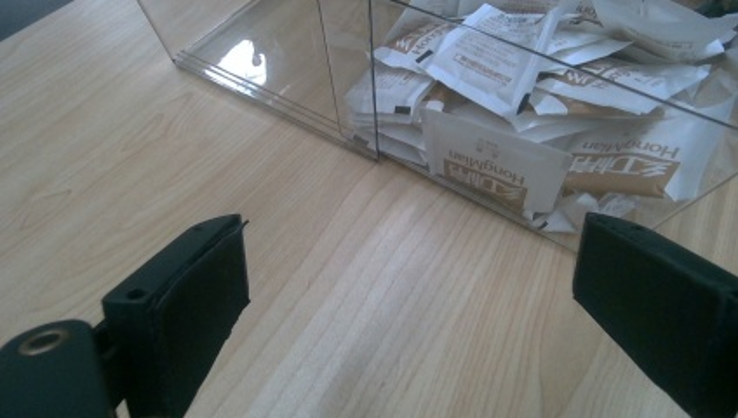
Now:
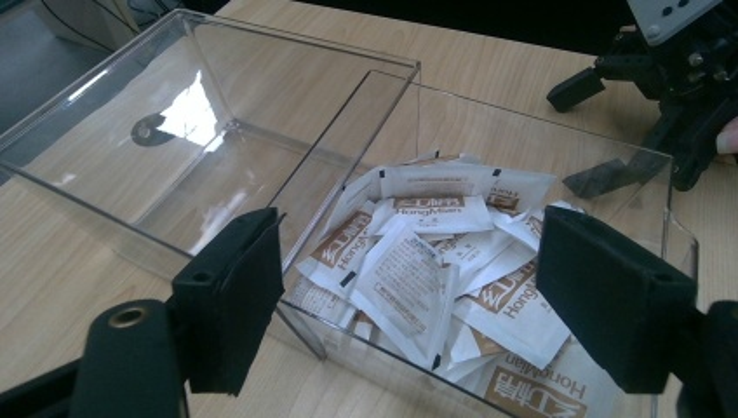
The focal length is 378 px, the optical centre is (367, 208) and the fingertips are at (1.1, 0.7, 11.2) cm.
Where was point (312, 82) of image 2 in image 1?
out of view
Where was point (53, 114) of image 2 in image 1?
out of view
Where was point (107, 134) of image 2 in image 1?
out of view
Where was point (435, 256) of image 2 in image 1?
[526, 20]
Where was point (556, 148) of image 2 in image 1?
out of view
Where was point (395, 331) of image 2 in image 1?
[475, 91]
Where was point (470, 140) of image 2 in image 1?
out of view
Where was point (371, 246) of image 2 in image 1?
[452, 28]
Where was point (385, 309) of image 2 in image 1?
[464, 74]
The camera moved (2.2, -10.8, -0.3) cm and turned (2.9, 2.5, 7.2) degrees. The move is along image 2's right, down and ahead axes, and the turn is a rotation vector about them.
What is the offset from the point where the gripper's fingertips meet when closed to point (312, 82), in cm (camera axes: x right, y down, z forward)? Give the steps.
Match in image 1: out of view, so can't triangulate
Estimated depth ≈ 26.1 cm
Right of the camera = (x − centre x) × depth ÷ focal length = (312 − 367) × 26.1 ÷ 378 = -3.8 cm
Down from the camera = (y − centre y) × depth ÷ focal length = (82 − 208) × 26.1 ÷ 378 = -8.7 cm
From the fingertips = (right, down, depth) − fingertips = (-3.8, -8.7, 26.1) − (1.1, 0.7, 11.2) = (-4.9, -9.4, 14.9) cm
Is that point where the fingertips would close? no
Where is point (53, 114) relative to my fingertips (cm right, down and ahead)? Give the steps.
Match in image 1: out of view, so can't triangulate
Estimated depth ≈ 21.3 cm
Right of the camera ≈ -17.9 cm
Down from the camera ≈ -5.4 cm
From the fingertips = (right, down, depth) − fingertips = (-17.9, -5.4, 21.3) − (1.1, 0.7, 11.2) = (-19.0, -6.1, 10.1) cm
Is that point where the fingertips would close? no
